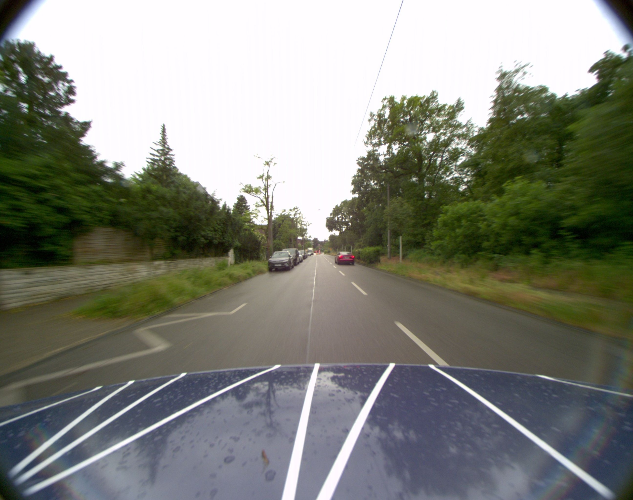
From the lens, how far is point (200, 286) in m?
9.01

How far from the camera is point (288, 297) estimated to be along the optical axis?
323 inches

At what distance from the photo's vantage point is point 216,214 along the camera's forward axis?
52.4 feet

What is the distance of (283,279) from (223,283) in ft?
12.3

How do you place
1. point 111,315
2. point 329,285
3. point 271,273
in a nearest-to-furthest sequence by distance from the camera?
point 111,315 → point 329,285 → point 271,273

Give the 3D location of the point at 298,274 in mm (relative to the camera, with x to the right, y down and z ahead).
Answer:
(-1366, 1555, 16109)

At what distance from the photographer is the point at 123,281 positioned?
966 cm

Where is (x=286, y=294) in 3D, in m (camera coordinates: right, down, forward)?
(-1.24, 1.65, 8.76)

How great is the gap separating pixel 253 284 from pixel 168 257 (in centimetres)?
559

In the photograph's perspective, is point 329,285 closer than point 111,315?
No

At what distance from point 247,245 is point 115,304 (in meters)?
21.4

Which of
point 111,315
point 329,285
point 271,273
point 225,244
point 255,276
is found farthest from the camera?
point 225,244

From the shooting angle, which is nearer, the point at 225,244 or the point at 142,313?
the point at 142,313

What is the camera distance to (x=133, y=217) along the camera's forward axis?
33.0 feet

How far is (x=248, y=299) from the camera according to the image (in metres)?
8.10

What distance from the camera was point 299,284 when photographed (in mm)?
11267

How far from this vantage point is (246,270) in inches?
577

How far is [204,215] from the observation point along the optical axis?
43.6 ft

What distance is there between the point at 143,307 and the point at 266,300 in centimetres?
342

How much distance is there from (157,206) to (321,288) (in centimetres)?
988

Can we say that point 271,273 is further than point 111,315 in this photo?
Yes

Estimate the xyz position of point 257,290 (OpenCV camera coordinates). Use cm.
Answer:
(-270, 168, 998)

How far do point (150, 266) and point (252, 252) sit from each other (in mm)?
17527
